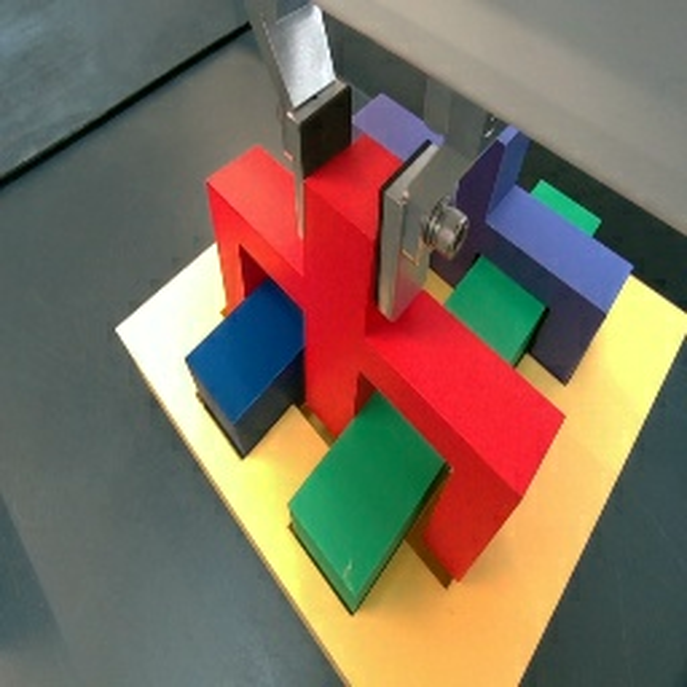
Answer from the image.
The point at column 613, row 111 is 0.21 metres above the table.
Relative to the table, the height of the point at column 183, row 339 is 0.05 metres.
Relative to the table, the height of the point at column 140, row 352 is 0.05 metres.
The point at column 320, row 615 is 0.05 metres above the table.
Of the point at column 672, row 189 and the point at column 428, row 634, the point at column 672, row 189 is higher.
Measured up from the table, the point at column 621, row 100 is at 0.21 metres.
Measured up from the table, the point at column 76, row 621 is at 0.00 metres.
